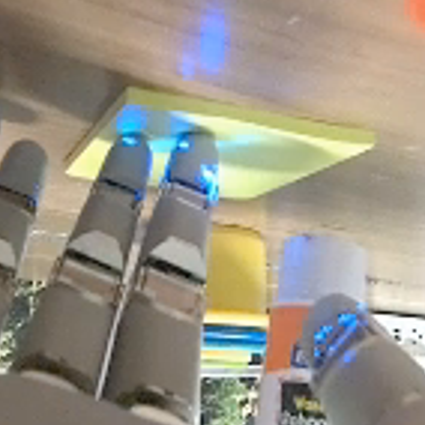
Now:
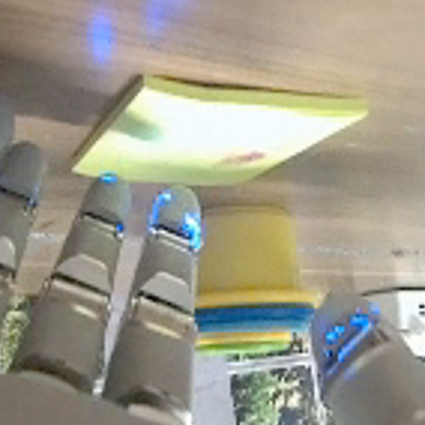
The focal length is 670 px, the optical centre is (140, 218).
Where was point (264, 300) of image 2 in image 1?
[232, 322]
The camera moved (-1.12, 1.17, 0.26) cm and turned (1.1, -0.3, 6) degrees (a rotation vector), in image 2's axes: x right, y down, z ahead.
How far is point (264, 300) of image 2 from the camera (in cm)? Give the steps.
Same point in image 1: (232, 322)
Lens distortion: small, but non-square pixels can throw off triangulation
Depth ≈ 31.7 cm
